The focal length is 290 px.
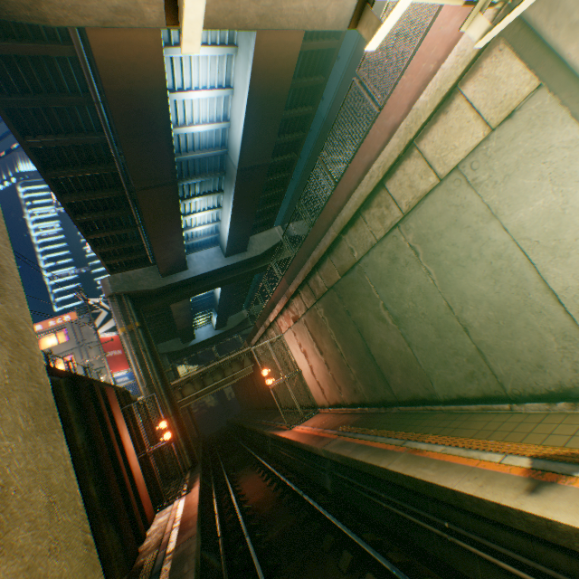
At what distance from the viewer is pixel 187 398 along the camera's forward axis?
2623 cm

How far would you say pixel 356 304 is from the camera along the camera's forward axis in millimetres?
10016

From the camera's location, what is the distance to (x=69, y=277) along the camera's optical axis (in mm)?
58938

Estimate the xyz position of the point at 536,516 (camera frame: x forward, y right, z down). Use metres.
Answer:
(3.62, 3.09, 2.83)

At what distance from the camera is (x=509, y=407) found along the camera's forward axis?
6223mm

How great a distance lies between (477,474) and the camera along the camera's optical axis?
485cm

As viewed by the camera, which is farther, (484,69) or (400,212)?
(400,212)

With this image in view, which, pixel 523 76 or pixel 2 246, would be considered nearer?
pixel 2 246

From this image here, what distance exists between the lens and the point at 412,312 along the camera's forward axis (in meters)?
7.89

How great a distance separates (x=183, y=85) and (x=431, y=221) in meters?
12.2

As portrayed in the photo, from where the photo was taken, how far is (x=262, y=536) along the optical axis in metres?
9.00

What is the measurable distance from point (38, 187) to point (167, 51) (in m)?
75.1

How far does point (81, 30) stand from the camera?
937 centimetres

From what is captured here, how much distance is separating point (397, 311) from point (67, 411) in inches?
418

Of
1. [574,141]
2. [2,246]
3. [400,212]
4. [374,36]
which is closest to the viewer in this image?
[374,36]

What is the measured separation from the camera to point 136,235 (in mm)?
19859

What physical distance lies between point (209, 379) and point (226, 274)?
959cm

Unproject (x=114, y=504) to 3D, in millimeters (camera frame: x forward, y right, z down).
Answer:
(8836, -5343, 6558)

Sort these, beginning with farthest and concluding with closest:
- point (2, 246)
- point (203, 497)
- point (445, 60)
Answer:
point (203, 497)
point (445, 60)
point (2, 246)

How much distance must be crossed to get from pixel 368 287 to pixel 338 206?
2753mm

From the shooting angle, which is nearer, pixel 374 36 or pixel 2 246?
pixel 374 36

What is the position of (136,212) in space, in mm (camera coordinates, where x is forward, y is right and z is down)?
(16328, -8649, -4363)

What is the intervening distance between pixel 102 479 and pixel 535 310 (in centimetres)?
1207
